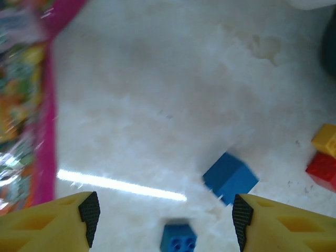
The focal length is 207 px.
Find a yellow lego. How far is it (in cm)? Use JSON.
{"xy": [325, 139], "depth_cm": 25.7}
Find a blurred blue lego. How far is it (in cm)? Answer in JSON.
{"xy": [231, 177], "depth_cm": 19.9}
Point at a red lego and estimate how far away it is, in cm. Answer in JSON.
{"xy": [323, 170], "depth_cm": 25.9}
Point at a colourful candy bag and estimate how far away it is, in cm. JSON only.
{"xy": [24, 105], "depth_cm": 13.3}
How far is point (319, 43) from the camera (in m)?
0.237
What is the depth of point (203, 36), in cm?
19.2
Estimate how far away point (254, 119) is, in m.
0.231
